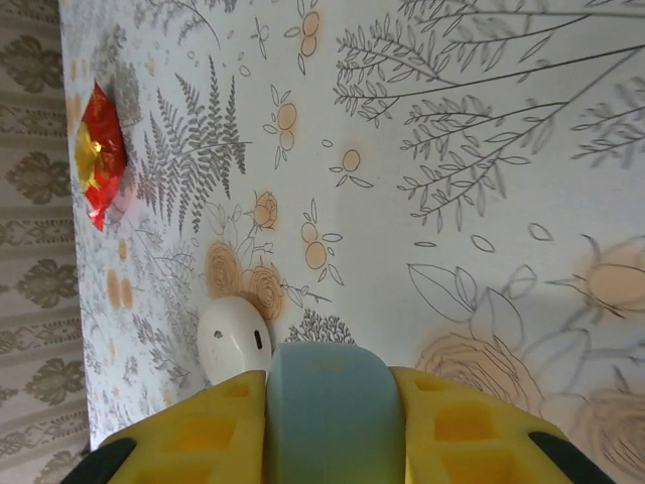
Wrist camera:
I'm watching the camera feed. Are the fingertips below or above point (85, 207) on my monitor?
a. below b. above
a. below
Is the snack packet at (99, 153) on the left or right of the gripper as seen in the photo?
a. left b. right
a. left
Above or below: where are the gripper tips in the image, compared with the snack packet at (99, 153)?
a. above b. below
b. below
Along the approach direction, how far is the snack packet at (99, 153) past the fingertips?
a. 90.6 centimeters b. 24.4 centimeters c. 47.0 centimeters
b. 24.4 centimeters
